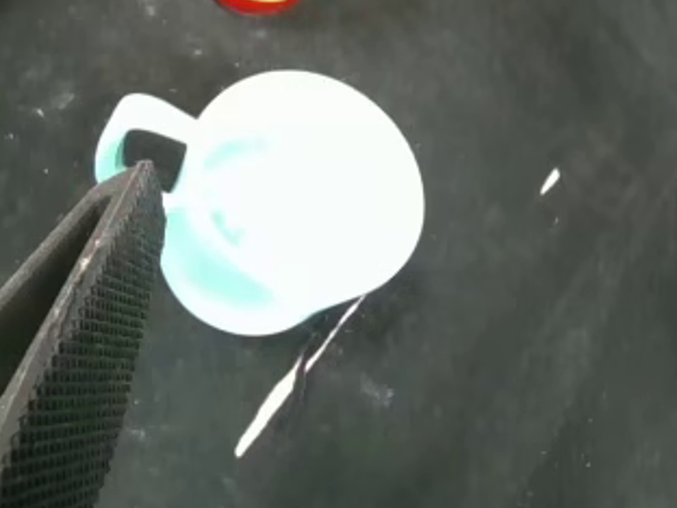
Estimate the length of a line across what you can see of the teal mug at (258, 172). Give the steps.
True size ≈ 7.6 cm
Edge pixels: (221, 91), (321, 310)
Size in pixels = √((321 − 221)² + (310 − 91)²) = 241 px
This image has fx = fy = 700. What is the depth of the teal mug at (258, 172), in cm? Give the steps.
Distance = focal length × true size ÷ size in pixels = 700 × 7.6 ÷ 241 = 22.1 cm
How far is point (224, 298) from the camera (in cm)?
24.8
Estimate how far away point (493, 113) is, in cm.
39.8
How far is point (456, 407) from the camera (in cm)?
32.3
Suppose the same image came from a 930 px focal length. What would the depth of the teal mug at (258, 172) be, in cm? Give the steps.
Distance = focal length × true size ÷ size in pixels = 930 × 7.6 ÷ 241 = 29.3 cm
